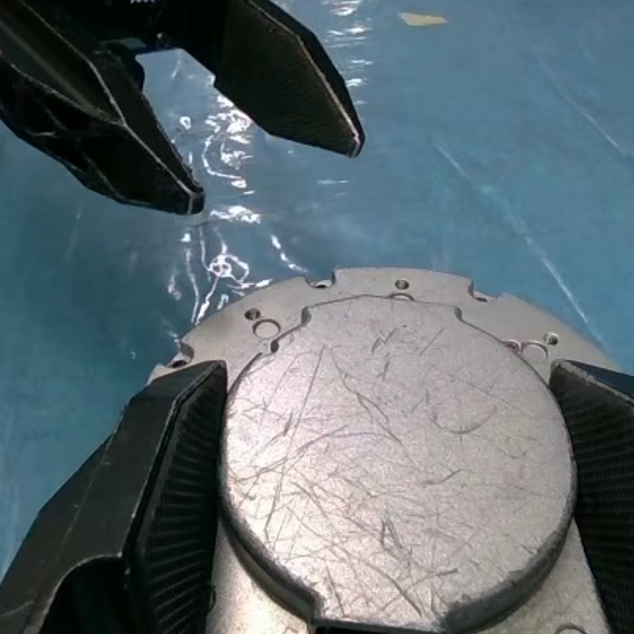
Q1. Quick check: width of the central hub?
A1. 2.0 in.

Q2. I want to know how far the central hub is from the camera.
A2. 3.3 in.

